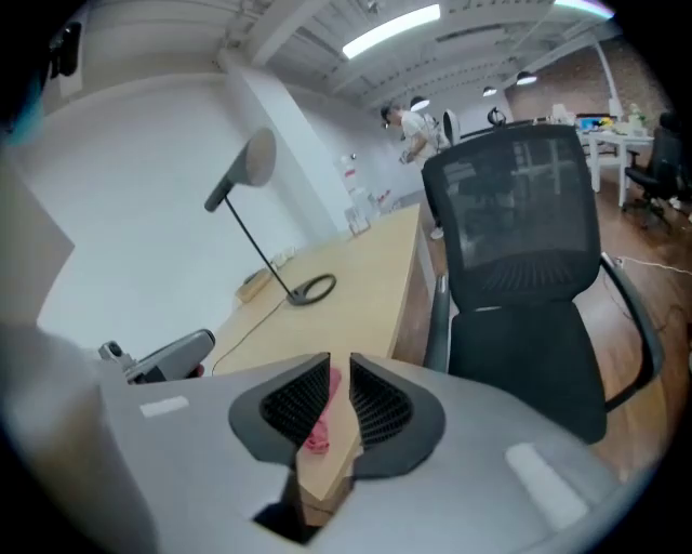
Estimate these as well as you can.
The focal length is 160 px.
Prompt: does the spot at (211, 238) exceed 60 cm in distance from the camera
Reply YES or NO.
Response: YES

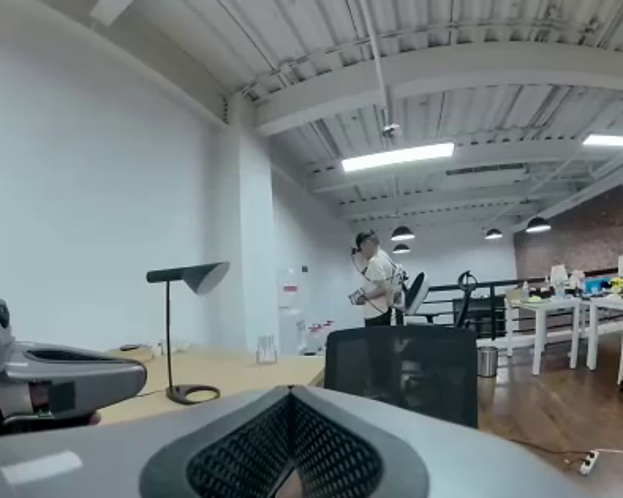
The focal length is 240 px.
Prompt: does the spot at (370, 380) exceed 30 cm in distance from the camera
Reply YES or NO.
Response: YES

